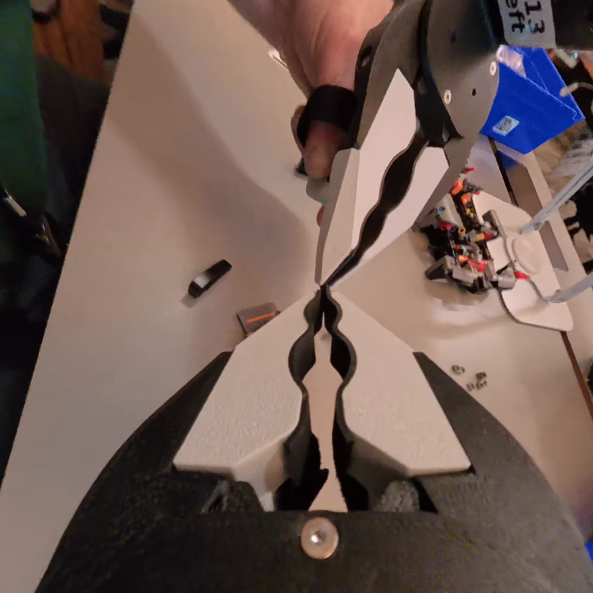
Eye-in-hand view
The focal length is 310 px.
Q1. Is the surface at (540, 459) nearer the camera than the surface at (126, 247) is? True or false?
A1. false

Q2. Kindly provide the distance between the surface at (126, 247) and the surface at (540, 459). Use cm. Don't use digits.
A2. forty-four centimetres

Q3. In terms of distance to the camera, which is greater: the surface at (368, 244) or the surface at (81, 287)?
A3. the surface at (81, 287)

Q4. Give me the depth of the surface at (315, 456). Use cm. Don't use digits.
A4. twenty-one centimetres

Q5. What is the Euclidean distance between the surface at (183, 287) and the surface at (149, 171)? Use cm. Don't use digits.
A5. ten centimetres

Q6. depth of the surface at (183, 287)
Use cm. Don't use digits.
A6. twenty-three centimetres

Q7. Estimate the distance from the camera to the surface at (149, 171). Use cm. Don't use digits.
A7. twenty-seven centimetres

